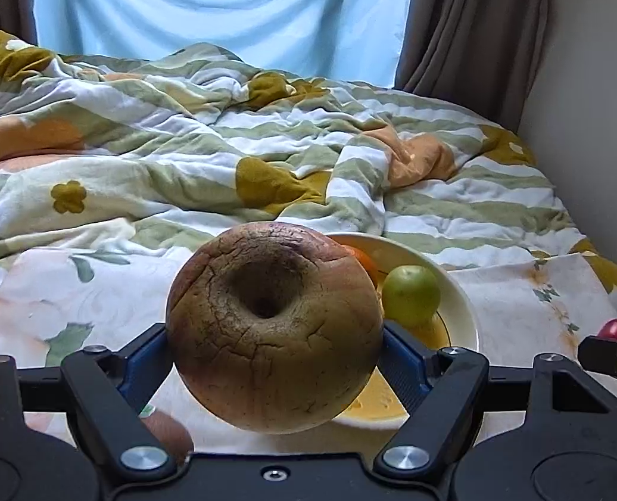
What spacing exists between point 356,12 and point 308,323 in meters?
1.496

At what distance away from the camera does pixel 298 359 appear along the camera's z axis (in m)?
0.114

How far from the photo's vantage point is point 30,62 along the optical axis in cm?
79.7

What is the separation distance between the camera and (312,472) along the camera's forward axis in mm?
61

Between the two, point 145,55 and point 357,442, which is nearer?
point 357,442

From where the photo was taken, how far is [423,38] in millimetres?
1296

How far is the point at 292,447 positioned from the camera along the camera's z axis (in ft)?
0.943

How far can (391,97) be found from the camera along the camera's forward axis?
1.228 m

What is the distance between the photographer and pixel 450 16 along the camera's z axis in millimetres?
1192

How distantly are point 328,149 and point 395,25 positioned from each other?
2.596 feet

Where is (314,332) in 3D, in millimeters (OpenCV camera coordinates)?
(2, 22, 117)

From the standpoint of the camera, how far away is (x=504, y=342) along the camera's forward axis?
15.22 inches

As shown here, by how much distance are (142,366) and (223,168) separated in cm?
68.2

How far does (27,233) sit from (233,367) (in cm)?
66.8

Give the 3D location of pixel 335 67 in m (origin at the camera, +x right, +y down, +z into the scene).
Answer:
(0.103, -0.642, 1.475)

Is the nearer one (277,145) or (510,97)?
(277,145)

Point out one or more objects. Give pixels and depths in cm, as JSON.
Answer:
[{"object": "big cracked yellow-brown apple", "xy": [274, 328], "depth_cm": 11.7}, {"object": "bowl", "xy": [460, 302], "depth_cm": 37.5}]

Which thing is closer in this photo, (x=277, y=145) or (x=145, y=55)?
(x=277, y=145)
